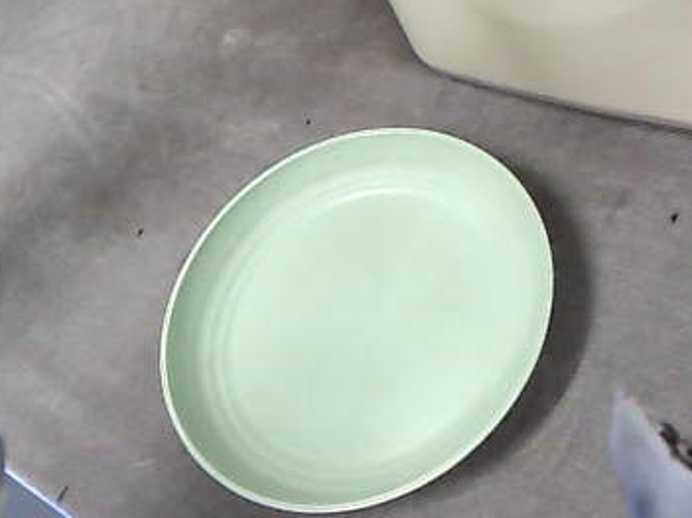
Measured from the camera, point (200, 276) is 46.3 cm away.
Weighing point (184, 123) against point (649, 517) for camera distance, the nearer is point (649, 517).
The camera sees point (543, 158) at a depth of 44.1 cm.
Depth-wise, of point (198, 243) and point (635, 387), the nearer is point (635, 387).
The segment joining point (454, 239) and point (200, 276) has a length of 13.6 cm.
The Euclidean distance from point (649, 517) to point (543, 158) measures 33.3 cm.
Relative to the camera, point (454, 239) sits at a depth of 42.1 cm.
